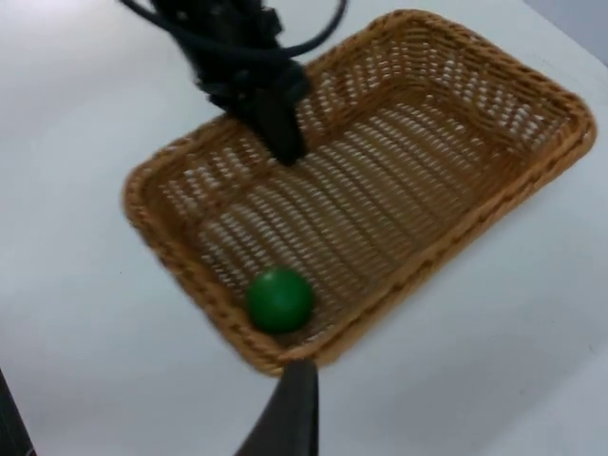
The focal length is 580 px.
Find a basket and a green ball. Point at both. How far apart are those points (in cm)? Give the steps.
Basket: pixel (531, 170), depth ≈ 43.0 cm
Green ball: pixel (279, 299), depth ≈ 44.8 cm
Offset in the image plane ≈ 21.1 cm
Depth offset = 44.8 − 43.0 = 1.8 cm
Straight-line distance = √(offset in the image plane² + depth offset²) = √(21.1² + 1.8²) = 21.2 cm
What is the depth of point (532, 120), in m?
0.52
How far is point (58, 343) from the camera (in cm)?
48.2
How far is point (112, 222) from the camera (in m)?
0.55
